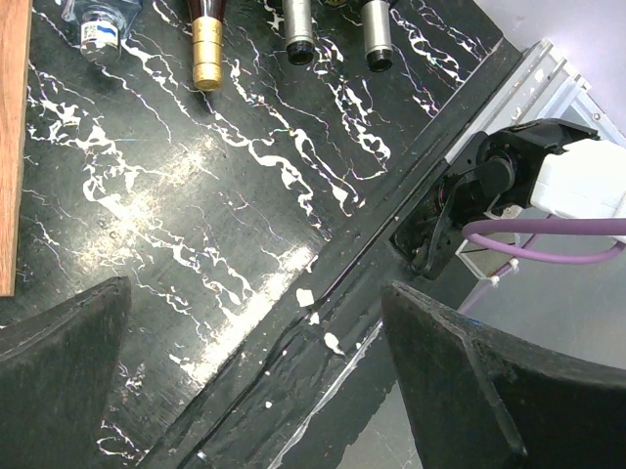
<question>If the wine bottle @ column 203, row 20 had to be moved to sit on the centre marker, should it go left or right?</question>
<answer>right</answer>
<question>A vertical line starts at the photo's centre and slides sideways. To reach a side edge without ever crossing the wine bottle @ column 203, row 20, which way should it slide, right or left?</question>
<answer>right</answer>
